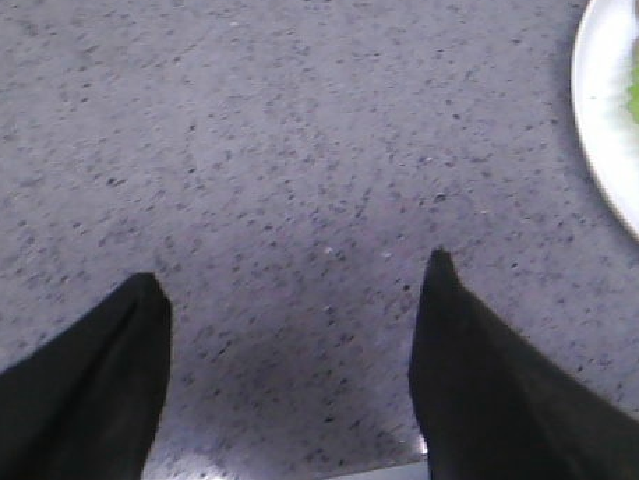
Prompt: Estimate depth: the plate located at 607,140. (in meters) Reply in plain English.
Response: The plate located at 607,140 is at a depth of 0.290 meters.

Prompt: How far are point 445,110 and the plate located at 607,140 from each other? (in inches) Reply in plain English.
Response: The Euclidean distance from point 445,110 to the plate located at 607,140 measures 2.7 inches.

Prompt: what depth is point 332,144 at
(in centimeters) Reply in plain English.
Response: Looking through the camera, point 332,144 is about 29.1 centimeters away.

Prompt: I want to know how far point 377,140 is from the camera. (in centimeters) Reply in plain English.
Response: Seen from the camera, point 377,140 lies at a depth of 29.2 centimeters.

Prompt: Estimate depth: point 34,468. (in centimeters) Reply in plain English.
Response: Point 34,468 sits 7.2 centimeters from the camera.

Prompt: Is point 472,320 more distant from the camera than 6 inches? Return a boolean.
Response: False

